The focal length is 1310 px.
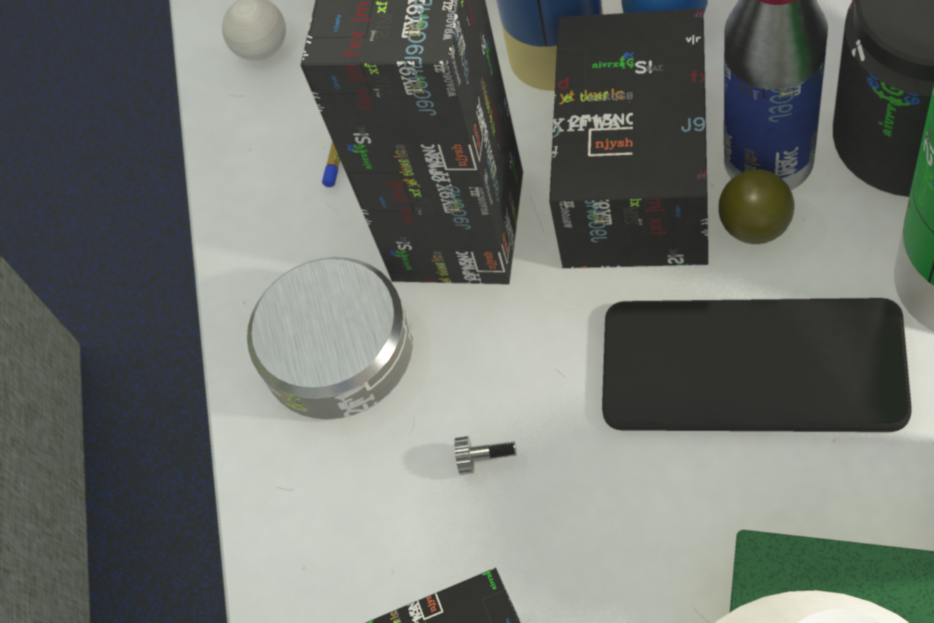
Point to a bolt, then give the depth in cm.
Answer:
(479, 453), 66.3 cm

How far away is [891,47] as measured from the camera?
2.044 ft

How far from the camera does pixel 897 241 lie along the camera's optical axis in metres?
0.70

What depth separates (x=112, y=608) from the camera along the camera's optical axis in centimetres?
139.0

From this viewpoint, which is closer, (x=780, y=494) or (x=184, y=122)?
(x=780, y=494)

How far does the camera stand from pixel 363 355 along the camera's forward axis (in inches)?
26.66

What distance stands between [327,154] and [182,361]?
0.79m

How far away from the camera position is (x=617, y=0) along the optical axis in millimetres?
812

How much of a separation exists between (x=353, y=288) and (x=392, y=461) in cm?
9.4

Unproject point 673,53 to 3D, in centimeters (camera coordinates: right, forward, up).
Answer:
(11.0, 69.9, 13.7)

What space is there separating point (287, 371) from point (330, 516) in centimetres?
7.8

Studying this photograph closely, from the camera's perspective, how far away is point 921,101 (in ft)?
2.08

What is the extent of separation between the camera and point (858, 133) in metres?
0.69

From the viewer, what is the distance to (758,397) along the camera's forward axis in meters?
0.66

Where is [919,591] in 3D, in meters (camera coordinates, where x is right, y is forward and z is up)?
(0.197, 0.572, -0.122)

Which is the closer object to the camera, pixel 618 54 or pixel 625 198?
pixel 625 198

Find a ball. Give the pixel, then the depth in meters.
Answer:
[756, 206], 0.680 meters

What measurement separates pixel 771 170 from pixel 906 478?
7.02 inches

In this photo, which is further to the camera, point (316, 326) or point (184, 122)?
point (184, 122)
